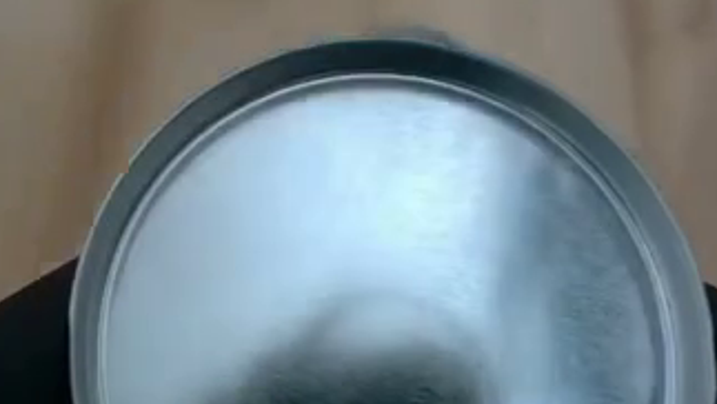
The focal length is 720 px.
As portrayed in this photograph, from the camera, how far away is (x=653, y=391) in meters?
0.081

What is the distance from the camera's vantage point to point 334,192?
8.5 cm

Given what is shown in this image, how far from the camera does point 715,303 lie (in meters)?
0.088

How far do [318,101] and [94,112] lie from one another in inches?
11.75

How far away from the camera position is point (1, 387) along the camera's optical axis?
0.199 feet

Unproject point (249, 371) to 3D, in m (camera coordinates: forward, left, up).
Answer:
(0.083, 0.013, -0.019)

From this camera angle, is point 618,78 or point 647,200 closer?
point 647,200

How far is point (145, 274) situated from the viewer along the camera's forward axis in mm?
82

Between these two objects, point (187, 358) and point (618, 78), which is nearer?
point (187, 358)

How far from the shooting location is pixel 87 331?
0.077 metres

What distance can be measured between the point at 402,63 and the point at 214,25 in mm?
309

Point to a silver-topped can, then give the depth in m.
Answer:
[387,311], 0.084 m

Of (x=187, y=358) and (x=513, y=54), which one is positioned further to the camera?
(x=513, y=54)

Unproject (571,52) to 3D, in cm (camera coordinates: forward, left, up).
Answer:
(36.7, -10.7, 7.6)

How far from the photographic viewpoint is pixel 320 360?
3.33 inches

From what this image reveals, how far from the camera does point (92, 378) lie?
7.7cm

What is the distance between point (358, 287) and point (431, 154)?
0.70 inches

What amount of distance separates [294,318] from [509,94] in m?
0.036
